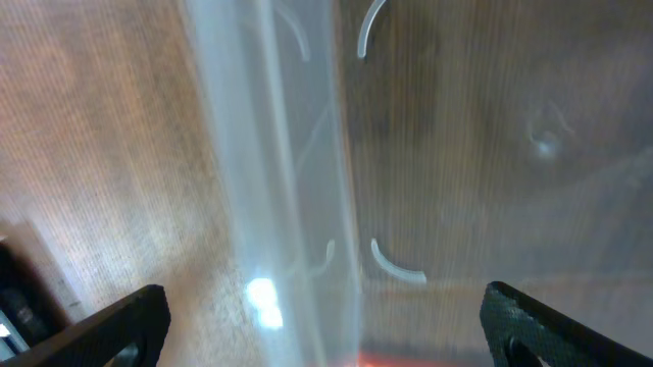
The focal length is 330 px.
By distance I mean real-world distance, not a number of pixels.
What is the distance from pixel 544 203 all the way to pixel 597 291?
69 mm

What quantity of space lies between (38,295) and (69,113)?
0.13 metres

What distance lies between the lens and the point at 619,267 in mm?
170

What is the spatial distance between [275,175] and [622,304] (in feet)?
0.66

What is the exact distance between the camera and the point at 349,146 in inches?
5.85

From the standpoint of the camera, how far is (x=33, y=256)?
19.1cm

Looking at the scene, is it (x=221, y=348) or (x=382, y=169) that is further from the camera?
(x=221, y=348)

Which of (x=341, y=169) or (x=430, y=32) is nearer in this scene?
(x=430, y=32)

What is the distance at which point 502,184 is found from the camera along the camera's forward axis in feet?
0.50

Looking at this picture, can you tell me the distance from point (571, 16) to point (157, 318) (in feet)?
0.56

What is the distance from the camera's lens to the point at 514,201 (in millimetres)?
156

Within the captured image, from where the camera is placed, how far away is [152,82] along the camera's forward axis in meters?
0.14

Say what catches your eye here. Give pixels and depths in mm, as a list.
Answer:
- blurred container wall [291, 153]: 152 mm

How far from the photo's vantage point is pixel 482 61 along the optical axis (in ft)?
0.42

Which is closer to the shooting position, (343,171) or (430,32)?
(430,32)

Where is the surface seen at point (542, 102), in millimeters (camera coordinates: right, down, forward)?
(88, -34, 135)

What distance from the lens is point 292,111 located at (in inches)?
5.63

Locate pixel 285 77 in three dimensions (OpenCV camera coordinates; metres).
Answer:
(-0.017, -0.044, 0.137)
